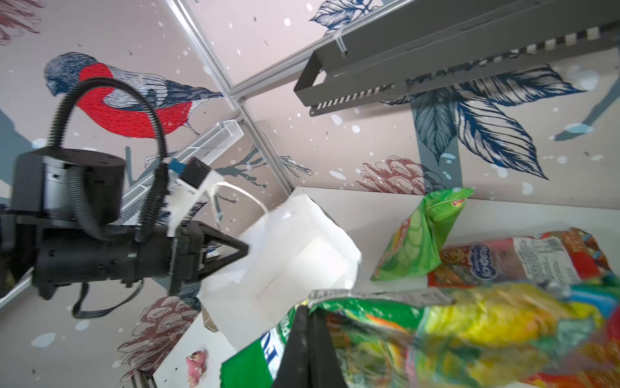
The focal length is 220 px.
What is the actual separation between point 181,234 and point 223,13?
1.991 feet

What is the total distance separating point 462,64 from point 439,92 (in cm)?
18.9

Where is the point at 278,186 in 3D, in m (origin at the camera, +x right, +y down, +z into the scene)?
(-0.133, -0.016, 0.955)

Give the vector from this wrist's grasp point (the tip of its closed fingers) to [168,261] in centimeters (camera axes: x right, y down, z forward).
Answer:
(-16.4, 2.6, 15.9)

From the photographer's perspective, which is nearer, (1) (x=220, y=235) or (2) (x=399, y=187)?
(1) (x=220, y=235)

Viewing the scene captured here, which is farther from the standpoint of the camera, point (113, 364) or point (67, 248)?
point (113, 364)

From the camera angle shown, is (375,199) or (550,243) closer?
(550,243)

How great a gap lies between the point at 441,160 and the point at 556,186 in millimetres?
204

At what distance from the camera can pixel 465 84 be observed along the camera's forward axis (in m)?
0.411

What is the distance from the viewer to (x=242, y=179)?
83.0cm

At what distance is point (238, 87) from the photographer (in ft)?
2.282

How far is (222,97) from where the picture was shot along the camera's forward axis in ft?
2.471

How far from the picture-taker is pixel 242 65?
0.672 m

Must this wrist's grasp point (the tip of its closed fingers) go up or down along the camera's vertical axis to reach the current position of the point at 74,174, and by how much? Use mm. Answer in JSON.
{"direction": "up", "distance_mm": 64}

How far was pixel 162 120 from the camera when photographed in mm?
634

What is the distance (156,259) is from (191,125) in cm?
55.3

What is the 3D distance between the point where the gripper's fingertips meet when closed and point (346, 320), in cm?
2.0

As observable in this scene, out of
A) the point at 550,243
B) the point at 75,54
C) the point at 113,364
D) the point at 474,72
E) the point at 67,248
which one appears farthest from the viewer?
the point at 113,364

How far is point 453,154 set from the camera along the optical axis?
1.650 feet

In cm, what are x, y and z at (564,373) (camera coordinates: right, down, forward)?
(29.9, 20.1, 25.4)

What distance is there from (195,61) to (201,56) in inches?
1.01

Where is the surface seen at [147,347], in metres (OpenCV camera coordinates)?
(-0.473, 0.429, 0.635)

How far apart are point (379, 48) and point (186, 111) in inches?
22.91

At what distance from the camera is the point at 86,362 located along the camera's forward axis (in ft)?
1.786

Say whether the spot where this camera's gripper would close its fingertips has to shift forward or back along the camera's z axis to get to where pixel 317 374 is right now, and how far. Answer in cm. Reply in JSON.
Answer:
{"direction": "back", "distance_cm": 3.4}

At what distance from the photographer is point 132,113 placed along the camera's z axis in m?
0.585

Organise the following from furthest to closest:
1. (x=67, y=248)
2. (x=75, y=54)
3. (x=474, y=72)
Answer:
(x=75, y=54), (x=474, y=72), (x=67, y=248)
